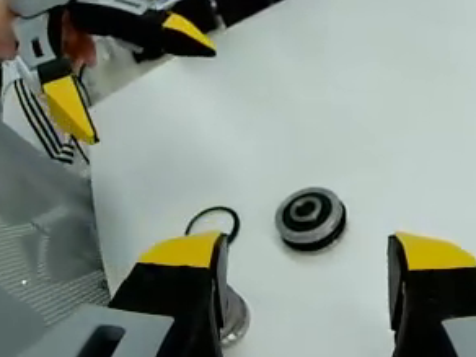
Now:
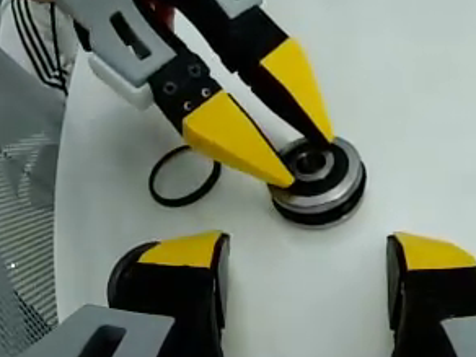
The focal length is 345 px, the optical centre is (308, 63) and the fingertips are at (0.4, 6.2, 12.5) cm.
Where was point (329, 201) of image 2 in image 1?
[322, 232]
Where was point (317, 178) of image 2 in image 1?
[310, 219]
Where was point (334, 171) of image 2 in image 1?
[323, 212]
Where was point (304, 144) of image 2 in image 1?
[299, 196]
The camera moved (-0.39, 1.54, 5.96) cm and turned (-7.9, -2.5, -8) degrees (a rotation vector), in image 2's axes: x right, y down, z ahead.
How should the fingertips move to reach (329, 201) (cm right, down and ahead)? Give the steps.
Match in image 1: (322, 232)
Lens distortion: too large to triangulate
Estimated depth ≈ 12.6 cm
Right of the camera ≈ 0.8 cm
Down from the camera ≈ 5.3 cm
Offset = (right, down, depth) - fingertips = (0.8, 5.3, 12.6) - (0.4, 6.2, 12.5) = (0.4, -0.9, 0.1) cm
If I closed now, would that point be between the fingertips? yes
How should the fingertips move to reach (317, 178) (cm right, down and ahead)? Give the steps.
Match in image 1: (310, 219)
Lens distortion: too large to triangulate
Estimated depth ≈ 13.3 cm
Right of the camera ≈ 0.3 cm
Down from the camera ≈ 4.6 cm
Offset = (right, down, depth) - fingertips = (0.3, 4.6, 13.3) - (0.4, 6.2, 12.5) = (-0.1, -1.6, 0.8) cm
If I closed now, would that point be between the fingertips? maybe
